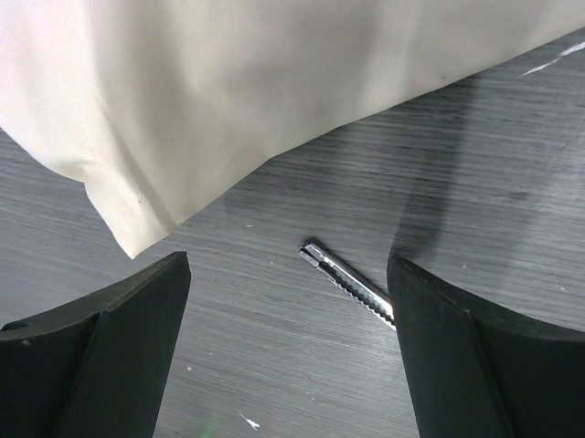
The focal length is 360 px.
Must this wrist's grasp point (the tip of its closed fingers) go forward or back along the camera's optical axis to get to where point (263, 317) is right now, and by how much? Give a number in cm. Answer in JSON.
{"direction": "forward", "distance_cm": 4.9}

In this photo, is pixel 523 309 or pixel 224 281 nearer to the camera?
pixel 523 309

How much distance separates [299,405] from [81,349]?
0.20 meters

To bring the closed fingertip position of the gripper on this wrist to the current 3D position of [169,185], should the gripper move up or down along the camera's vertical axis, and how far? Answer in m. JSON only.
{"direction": "up", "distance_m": 0.029}

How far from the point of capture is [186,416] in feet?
1.00

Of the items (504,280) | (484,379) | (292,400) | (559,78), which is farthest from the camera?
(292,400)

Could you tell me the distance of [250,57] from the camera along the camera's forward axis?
0.10 m

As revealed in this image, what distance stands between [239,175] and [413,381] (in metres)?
0.10

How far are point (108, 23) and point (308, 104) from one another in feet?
0.20

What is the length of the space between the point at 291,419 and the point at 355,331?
0.12 metres

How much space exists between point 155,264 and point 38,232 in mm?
140

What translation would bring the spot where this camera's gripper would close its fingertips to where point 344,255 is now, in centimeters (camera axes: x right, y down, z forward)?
(2.5, -0.1, 0.8)

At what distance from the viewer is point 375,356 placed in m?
0.19

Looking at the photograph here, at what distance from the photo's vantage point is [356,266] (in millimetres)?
159

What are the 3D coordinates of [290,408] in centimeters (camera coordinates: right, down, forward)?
(-0.2, 12.9, 24.5)

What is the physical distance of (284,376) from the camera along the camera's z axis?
0.736ft

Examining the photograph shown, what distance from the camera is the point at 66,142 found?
0.12 metres

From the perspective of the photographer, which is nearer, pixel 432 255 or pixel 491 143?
pixel 491 143

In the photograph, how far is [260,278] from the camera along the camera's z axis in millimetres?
181

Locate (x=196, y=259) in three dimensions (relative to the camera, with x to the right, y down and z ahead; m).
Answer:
(-0.051, 0.021, 0.188)

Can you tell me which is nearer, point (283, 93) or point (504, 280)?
point (283, 93)

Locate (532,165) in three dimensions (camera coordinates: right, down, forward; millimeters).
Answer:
(77, -18, 114)

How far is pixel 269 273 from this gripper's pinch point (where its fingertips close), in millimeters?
31

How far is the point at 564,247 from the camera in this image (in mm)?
126

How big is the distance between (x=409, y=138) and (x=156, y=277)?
9.5 centimetres

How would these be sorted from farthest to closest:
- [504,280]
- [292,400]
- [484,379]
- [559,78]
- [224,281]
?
[292,400], [224,281], [504,280], [559,78], [484,379]

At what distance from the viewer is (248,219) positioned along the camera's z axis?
16.2cm
